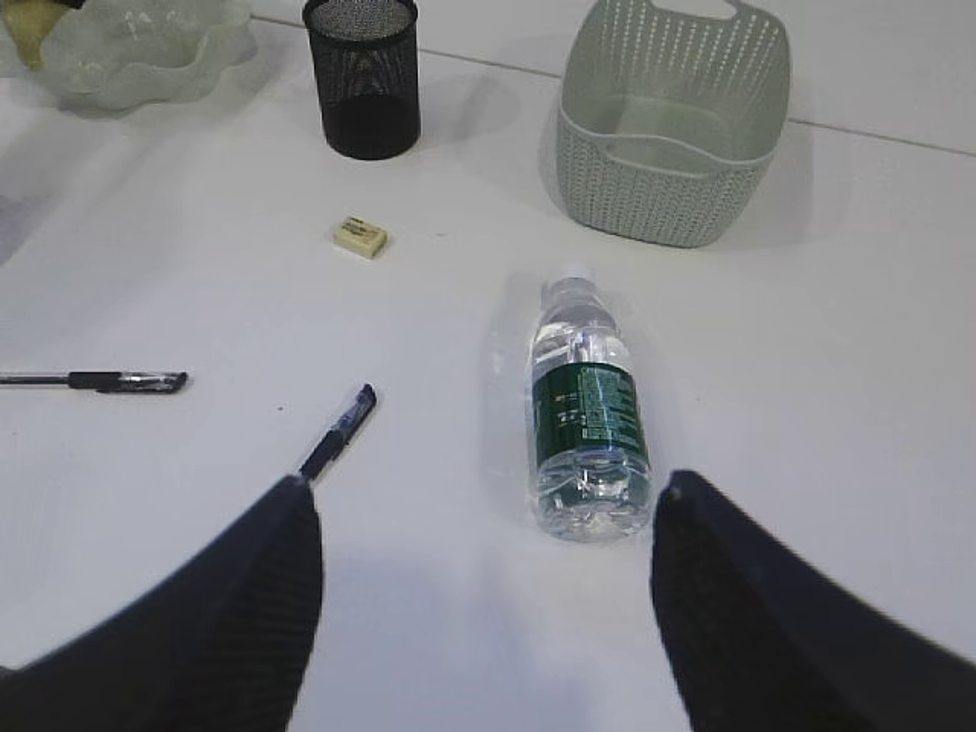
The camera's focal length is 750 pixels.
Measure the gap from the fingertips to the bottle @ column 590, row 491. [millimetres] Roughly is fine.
264 mm.
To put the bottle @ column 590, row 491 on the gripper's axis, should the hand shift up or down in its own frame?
Down.
